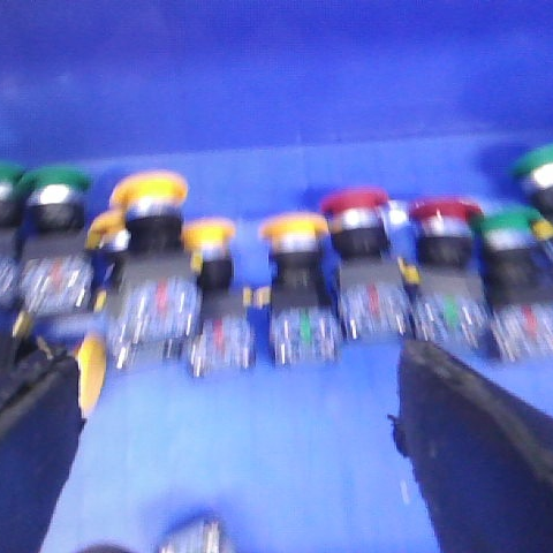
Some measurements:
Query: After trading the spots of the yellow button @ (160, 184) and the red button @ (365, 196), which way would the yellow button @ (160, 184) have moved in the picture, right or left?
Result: Right
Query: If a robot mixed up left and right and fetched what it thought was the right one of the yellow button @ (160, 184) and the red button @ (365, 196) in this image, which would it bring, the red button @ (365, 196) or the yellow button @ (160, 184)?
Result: The yellow button
